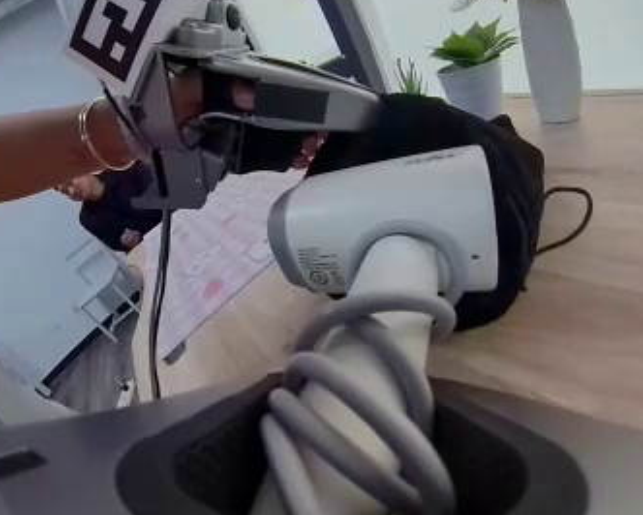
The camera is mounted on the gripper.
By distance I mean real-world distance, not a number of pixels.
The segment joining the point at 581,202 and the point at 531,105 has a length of 0.304 m.
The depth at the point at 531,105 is 0.383 m.
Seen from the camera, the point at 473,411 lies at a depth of 0.067 m.
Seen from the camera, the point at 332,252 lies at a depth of 0.128 m.
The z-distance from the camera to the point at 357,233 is 0.120 m.
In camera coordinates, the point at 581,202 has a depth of 0.200 m.
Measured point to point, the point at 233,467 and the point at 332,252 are 0.088 m apart.
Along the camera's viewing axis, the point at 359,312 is 0.089 m out.
